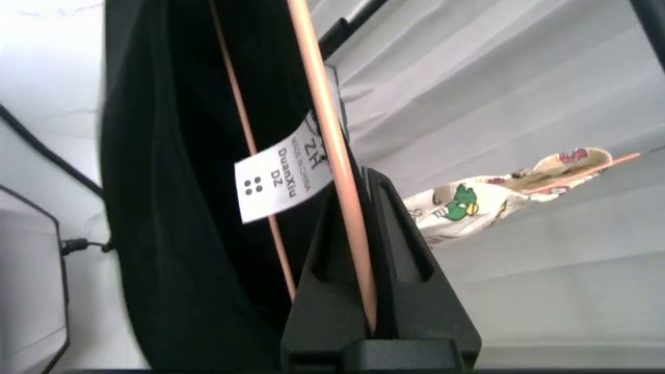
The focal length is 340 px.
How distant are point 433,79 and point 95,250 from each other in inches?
48.97

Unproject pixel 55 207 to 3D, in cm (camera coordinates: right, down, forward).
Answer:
(-73.0, 5.7, 87.7)

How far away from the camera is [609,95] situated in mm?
865

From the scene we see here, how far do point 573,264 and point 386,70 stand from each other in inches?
40.63

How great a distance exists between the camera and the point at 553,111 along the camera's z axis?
0.968 meters

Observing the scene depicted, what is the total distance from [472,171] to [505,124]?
185 millimetres

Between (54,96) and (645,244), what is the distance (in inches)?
63.18

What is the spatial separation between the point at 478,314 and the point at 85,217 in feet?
3.990

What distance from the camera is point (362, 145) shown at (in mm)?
1488

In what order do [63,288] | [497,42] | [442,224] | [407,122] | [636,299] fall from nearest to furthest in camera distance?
[442,224] → [63,288] → [636,299] → [497,42] → [407,122]

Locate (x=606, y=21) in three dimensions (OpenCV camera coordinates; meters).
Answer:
(0.735, -0.438, 0.877)

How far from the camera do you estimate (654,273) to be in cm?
76.7

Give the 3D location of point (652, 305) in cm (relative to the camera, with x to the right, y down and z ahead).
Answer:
(75.1, 28.1, 76.6)

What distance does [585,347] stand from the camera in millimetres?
855

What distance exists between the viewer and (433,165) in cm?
128.5

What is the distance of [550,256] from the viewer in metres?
0.940

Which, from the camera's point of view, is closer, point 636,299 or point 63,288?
point 63,288

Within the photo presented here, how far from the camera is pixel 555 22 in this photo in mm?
952

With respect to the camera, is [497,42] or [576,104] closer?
[576,104]

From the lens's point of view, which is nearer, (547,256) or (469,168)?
(547,256)

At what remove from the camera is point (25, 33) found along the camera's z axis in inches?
37.38

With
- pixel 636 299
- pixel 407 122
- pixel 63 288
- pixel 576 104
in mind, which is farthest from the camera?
pixel 407 122

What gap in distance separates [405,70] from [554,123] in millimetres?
638
